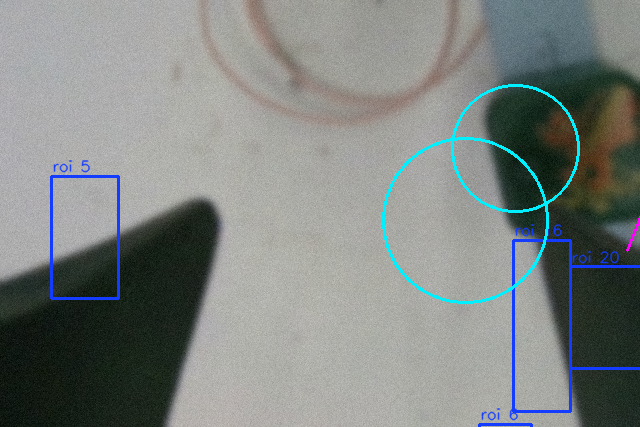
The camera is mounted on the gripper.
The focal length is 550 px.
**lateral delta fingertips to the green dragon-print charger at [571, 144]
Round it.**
right 7 centimetres

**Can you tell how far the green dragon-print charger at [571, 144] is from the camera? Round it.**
20 centimetres

